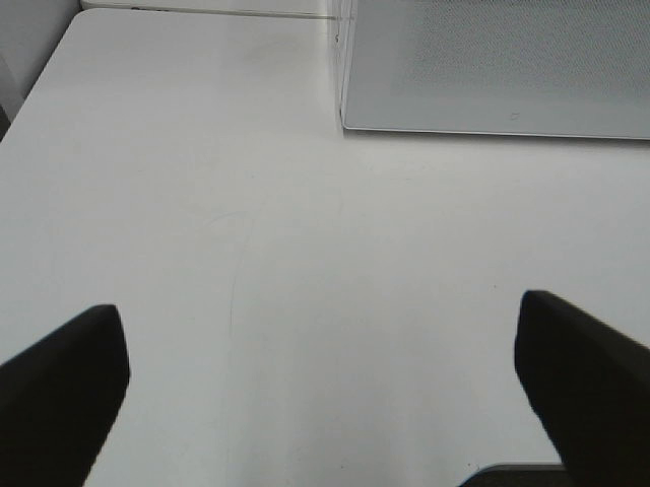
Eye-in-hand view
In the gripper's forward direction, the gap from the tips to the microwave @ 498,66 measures 39.5cm.
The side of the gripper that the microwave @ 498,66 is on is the right.
